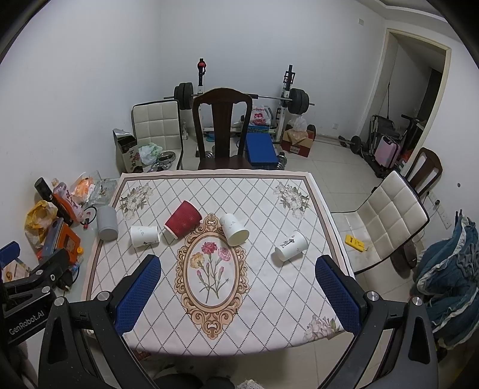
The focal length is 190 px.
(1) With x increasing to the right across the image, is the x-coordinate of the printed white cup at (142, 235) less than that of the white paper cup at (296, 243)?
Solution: yes
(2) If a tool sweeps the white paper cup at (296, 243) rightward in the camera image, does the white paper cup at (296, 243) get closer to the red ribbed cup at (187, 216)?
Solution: no
